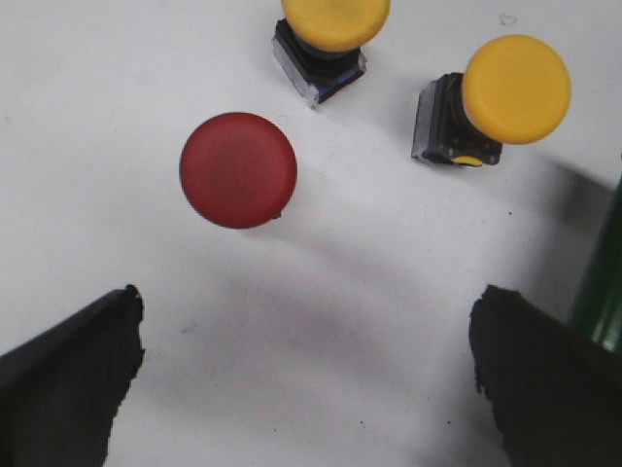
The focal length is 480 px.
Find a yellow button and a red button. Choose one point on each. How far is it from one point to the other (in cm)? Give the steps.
Yellow button: pixel (517, 87), depth ≈ 16.7 cm
Red button: pixel (238, 170), depth ≈ 15.4 cm
Difference across the image ≈ 10.0 cm
Depth difference = 16.7 − 15.4 = 1.3 cm
Straight-line distance = √(difference across the image² + depth difference²) = √(10.0² + 1.3²) = 10.1 cm
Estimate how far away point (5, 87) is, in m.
0.22
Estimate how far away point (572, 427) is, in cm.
8.1
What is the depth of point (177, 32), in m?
0.23
